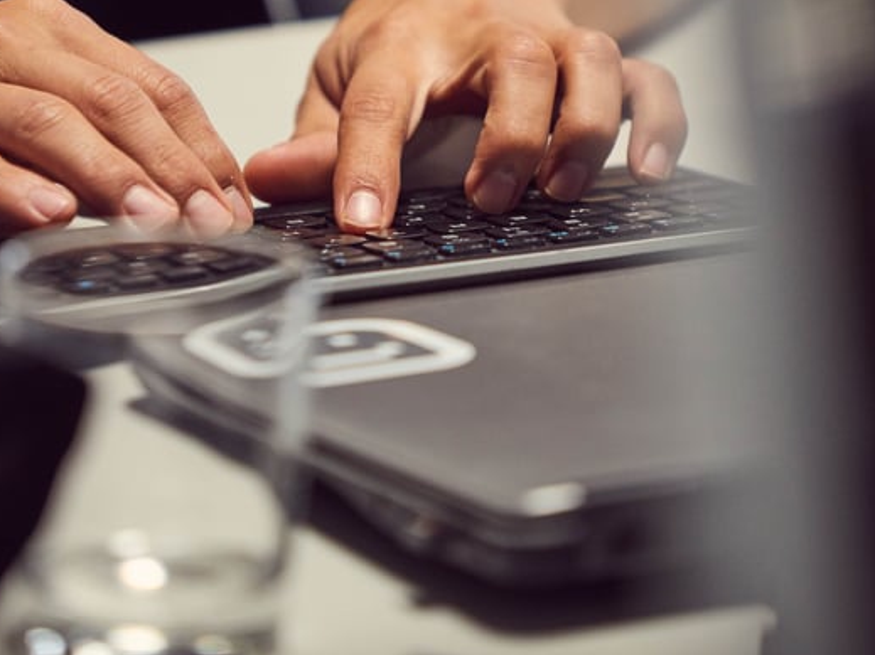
**Question:** i need the depth for the sticker on laptop
(in mm)
**Answer:** 711 mm.

**Question:** What's the span of the sticker on laptop along its longest direction? (in mm)
**Answer:** 80 mm.

